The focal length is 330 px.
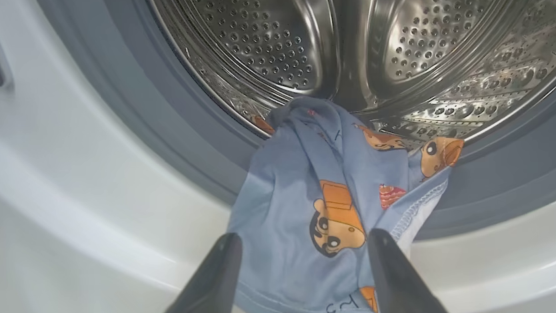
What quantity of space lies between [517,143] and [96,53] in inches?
9.13

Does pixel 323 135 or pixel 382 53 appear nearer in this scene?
pixel 323 135

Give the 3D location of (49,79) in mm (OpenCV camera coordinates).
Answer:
(-100, -33, 155)

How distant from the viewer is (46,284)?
227 mm

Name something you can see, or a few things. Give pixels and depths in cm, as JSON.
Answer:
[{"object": "steel drum", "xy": [393, 29], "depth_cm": 42.8}]

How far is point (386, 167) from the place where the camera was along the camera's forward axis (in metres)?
0.198

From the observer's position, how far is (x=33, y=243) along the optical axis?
0.656 feet

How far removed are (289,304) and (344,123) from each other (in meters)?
0.128

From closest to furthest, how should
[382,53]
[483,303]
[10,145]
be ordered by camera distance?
[10,145] → [483,303] → [382,53]

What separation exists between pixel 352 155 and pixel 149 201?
0.124 meters

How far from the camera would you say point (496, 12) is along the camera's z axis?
1.243ft

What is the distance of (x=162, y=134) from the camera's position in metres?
0.167

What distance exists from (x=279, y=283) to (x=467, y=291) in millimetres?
161

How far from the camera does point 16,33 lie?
14.4cm

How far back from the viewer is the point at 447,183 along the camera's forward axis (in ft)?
0.616

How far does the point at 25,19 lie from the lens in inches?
5.55

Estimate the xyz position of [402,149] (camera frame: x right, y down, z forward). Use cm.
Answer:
(8.5, -0.5, 21.9)

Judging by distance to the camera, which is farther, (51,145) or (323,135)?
(323,135)
